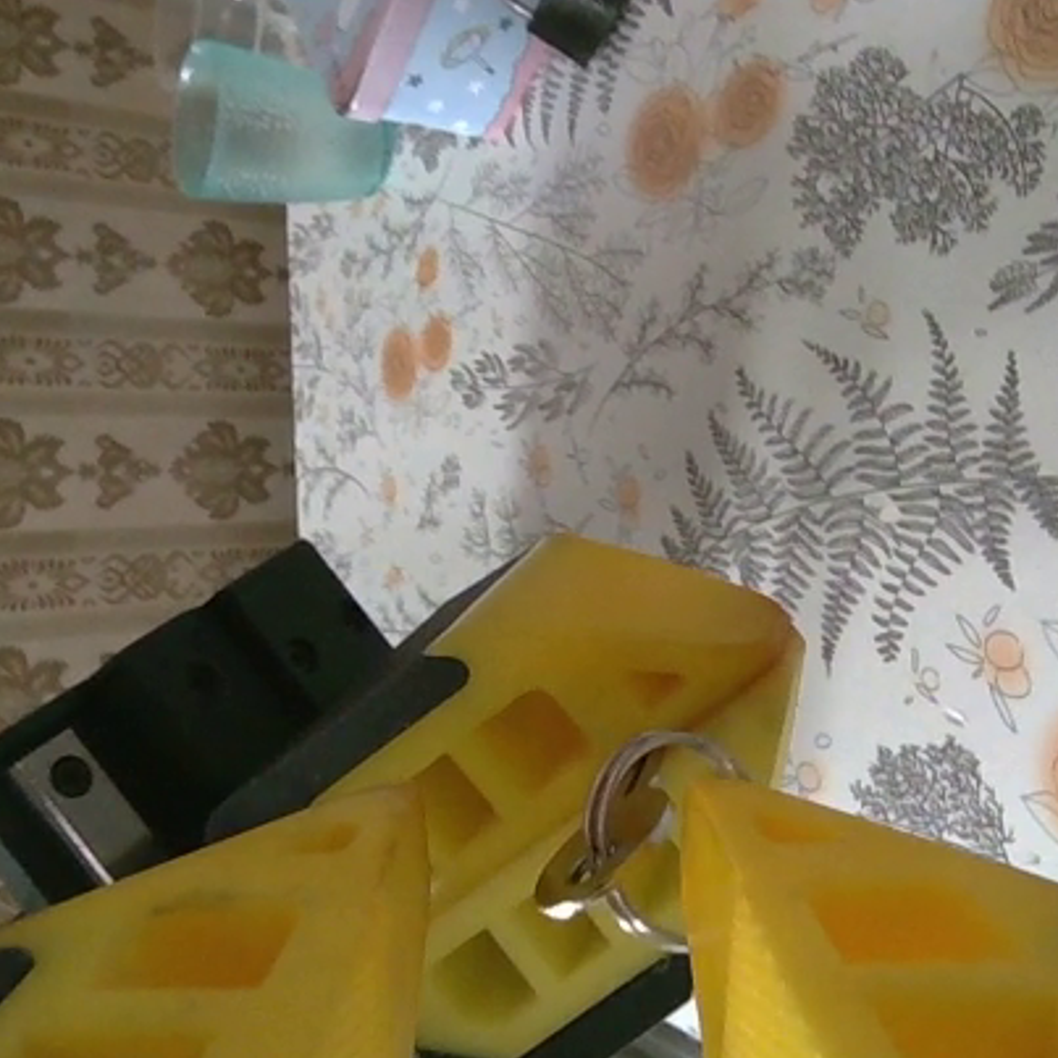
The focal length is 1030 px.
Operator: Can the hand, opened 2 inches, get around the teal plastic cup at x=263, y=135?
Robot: no
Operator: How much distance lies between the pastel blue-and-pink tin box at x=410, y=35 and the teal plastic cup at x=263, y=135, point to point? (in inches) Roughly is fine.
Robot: 5
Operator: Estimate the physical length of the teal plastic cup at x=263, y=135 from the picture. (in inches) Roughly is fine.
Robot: 5
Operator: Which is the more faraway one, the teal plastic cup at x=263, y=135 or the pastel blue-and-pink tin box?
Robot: teal plastic cup
